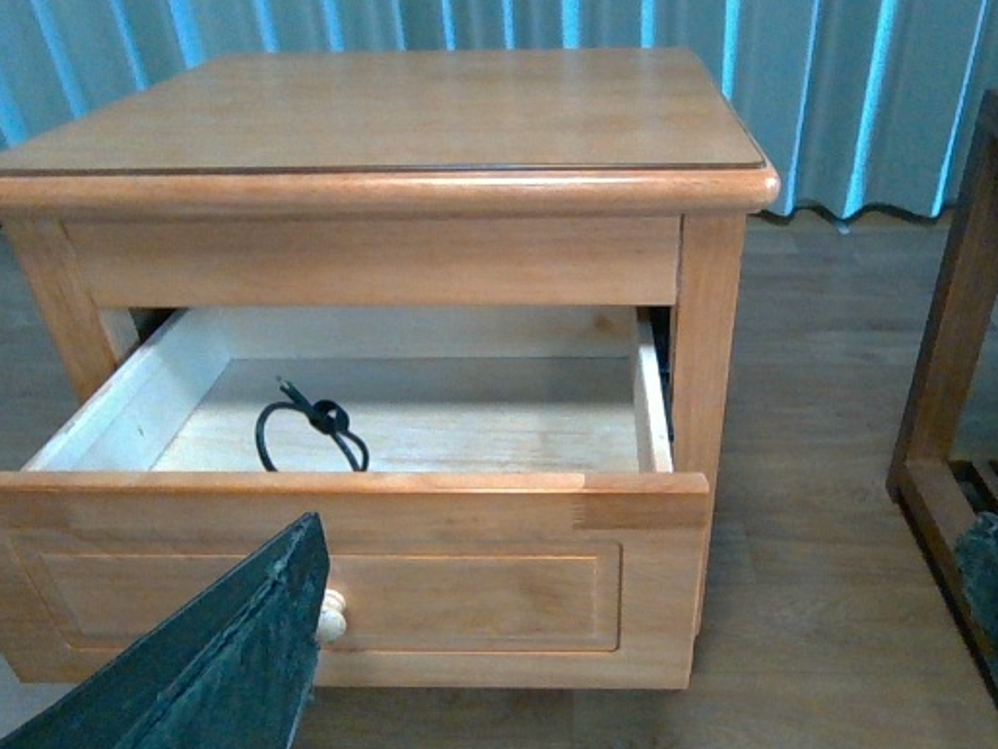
To bring the tool in line with the drawer at [517, 544], nudge it left.
From where the picture was taken, the drawer at [517, 544] is about 359mm away.
